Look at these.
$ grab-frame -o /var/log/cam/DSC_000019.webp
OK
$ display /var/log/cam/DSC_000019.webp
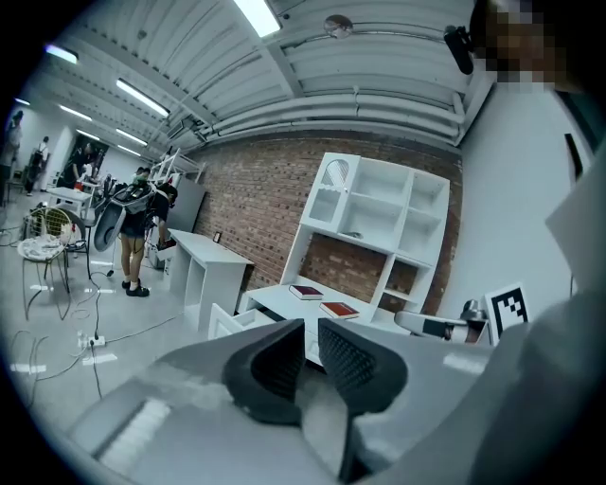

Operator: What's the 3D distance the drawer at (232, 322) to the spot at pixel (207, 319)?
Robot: 3.2 feet
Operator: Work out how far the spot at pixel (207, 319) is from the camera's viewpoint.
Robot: 3.6 feet
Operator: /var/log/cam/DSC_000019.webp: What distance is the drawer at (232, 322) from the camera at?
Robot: 1.6 feet
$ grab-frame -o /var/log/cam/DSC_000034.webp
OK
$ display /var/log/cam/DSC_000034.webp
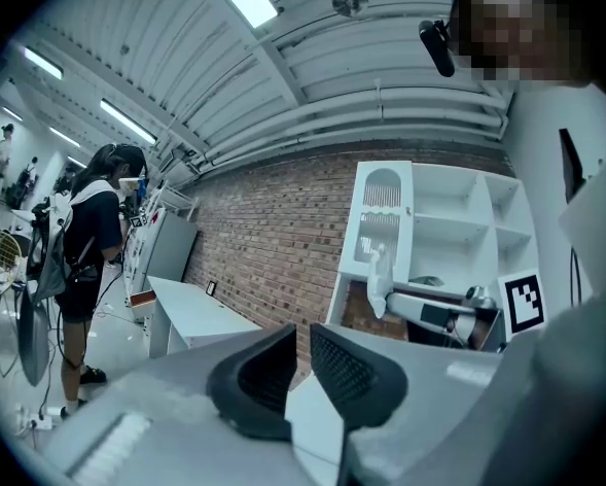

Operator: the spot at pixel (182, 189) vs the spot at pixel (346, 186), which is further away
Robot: the spot at pixel (182, 189)
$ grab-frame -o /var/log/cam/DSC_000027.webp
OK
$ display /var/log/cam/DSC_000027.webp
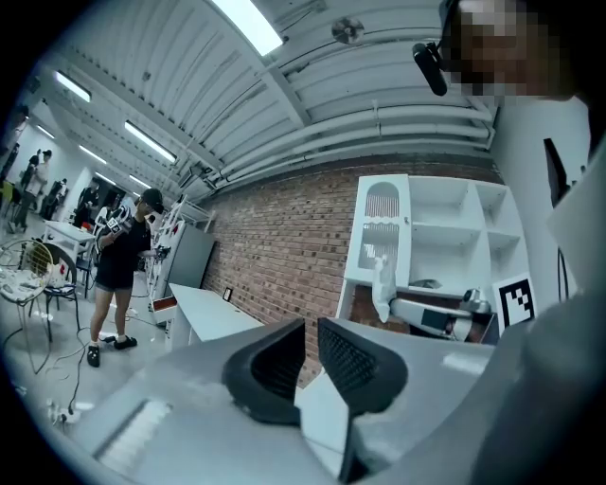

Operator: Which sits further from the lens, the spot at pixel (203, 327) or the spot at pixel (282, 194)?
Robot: the spot at pixel (282, 194)
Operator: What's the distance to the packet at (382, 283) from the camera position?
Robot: 0.6 feet
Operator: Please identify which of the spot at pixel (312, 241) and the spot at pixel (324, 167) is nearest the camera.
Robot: the spot at pixel (312, 241)
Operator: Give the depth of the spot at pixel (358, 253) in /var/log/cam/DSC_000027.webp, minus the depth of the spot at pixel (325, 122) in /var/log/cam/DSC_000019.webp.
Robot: -1.9 feet
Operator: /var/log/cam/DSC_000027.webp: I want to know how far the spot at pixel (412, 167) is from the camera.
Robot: 3.2 feet
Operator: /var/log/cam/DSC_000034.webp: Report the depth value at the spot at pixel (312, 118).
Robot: 4.5 feet
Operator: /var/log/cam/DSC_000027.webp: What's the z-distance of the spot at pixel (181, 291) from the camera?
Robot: 3.7 feet
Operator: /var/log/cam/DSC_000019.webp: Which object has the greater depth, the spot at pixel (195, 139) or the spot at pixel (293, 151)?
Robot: the spot at pixel (195, 139)
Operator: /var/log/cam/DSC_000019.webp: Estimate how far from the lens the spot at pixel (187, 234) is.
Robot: 5.2 feet
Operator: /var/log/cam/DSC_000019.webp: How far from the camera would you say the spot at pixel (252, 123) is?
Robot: 5.0 feet
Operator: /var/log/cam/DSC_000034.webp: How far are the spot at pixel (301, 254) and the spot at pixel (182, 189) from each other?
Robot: 12.2 feet
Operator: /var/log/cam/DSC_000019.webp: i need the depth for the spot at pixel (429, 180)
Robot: 2.6 feet
